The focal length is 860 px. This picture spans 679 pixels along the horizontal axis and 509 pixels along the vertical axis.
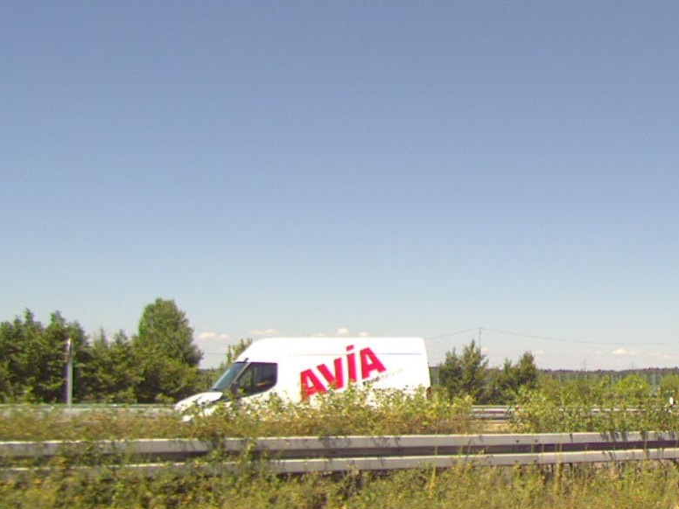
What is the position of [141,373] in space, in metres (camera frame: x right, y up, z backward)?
(-9.45, -5.72, -44.63)

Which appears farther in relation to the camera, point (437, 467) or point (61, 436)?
point (437, 467)

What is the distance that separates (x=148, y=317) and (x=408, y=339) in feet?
103

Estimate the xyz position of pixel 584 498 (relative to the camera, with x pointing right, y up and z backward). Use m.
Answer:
(2.27, -2.18, -7.66)

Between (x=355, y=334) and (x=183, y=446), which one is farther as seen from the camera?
(x=355, y=334)

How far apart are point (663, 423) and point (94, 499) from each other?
18.8 feet

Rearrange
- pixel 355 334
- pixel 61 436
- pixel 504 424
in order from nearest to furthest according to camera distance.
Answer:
pixel 61 436 < pixel 504 424 < pixel 355 334

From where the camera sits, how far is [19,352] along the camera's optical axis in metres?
41.7

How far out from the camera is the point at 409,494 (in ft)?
23.3

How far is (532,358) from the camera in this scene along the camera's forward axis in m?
51.2

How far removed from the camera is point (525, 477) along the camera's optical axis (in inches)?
308

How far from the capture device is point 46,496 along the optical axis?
6750mm

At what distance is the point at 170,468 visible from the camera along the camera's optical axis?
713 cm

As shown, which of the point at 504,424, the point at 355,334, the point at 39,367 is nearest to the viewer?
the point at 504,424

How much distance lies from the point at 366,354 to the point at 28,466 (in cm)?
1402

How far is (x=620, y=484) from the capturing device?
7796 mm

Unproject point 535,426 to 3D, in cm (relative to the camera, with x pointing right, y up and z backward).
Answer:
(203, -171, -869)

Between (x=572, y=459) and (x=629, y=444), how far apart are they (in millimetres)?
675

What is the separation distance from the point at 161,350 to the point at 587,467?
38.0m

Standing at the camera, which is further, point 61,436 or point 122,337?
point 122,337

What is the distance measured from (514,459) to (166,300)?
142 feet

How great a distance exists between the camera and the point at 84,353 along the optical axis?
44.9 meters

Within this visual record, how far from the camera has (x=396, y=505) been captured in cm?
686
